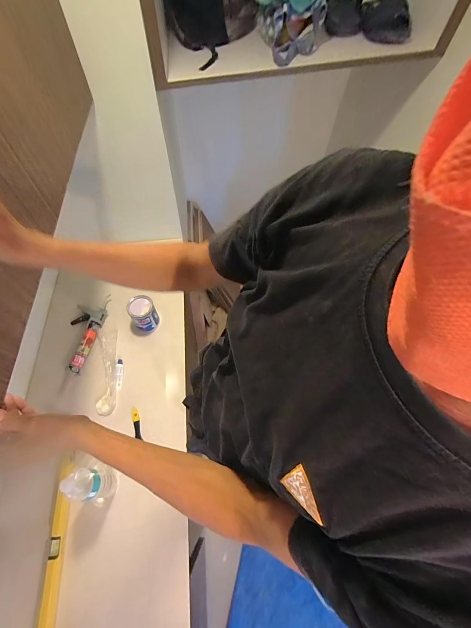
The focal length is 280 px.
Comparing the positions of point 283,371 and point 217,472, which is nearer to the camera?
point 283,371

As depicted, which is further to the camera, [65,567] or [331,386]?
[65,567]

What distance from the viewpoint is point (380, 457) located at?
0.561 ft

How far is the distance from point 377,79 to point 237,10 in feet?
1.893

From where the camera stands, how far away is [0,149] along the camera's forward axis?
394 millimetres

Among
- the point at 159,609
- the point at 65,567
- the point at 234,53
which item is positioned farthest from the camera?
the point at 234,53

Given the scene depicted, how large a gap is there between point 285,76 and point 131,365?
116.5 centimetres

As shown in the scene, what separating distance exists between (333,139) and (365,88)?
17.7cm

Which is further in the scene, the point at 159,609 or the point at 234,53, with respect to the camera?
the point at 234,53

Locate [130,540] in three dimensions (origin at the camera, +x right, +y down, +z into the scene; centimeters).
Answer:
(-33.1, 69.5, 79.1)

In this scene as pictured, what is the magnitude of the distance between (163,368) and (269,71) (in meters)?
1.090

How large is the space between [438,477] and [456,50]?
4.667 feet

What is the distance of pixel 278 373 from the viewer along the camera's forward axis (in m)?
0.239

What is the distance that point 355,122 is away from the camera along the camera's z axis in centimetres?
120.4

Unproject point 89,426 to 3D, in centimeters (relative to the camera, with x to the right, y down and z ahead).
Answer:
(-21.8, 16.6, 37.4)

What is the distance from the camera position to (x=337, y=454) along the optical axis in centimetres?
19.2

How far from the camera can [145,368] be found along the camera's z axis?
3.389ft

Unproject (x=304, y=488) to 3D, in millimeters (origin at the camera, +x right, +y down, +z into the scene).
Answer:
(50, 135, 218)

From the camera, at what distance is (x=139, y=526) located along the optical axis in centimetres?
81.3

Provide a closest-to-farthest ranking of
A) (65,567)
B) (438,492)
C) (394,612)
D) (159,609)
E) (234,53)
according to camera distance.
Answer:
(438,492) < (394,612) < (65,567) < (159,609) < (234,53)

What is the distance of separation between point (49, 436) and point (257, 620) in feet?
5.284

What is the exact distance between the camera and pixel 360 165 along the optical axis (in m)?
0.228

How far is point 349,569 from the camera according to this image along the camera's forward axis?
0.201 m
